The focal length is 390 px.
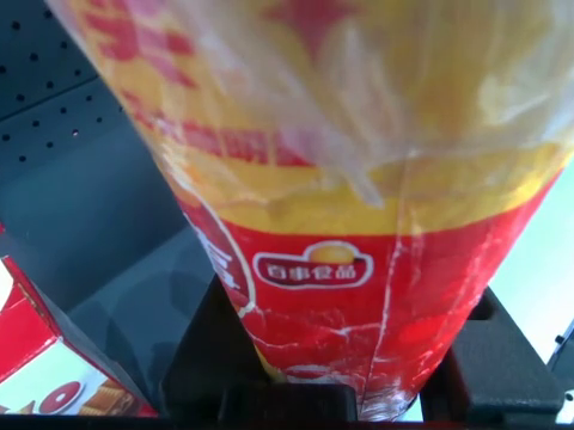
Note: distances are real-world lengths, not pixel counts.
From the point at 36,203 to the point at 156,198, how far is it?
0.10 meters

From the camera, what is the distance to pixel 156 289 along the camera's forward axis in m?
0.29

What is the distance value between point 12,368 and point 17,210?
10.01 inches

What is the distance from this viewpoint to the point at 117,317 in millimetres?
275

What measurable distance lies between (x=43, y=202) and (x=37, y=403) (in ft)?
0.80

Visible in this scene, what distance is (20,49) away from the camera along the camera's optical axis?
0.31m

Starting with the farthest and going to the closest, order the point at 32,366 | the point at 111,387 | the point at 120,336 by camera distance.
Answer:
the point at 120,336, the point at 111,387, the point at 32,366

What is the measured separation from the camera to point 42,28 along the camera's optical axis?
0.31 meters

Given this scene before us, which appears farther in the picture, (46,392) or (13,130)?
(13,130)

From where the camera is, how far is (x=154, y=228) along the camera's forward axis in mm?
323

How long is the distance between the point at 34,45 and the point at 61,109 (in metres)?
0.06

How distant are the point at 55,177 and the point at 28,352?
0.886ft

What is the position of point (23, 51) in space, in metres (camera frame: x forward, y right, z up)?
(0.310, -0.202, 0.125)

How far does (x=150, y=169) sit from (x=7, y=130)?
0.369ft

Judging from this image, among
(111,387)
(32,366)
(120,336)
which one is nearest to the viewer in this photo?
(32,366)

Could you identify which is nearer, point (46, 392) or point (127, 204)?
point (46, 392)

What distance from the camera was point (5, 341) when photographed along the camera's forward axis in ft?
0.42

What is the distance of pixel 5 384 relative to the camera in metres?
0.12

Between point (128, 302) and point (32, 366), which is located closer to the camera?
point (32, 366)

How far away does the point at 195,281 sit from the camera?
29.1 centimetres

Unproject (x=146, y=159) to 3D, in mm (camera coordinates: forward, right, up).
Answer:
(379, -133, 53)

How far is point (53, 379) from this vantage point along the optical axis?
141mm

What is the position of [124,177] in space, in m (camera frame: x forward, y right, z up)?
(0.362, -0.146, 0.034)
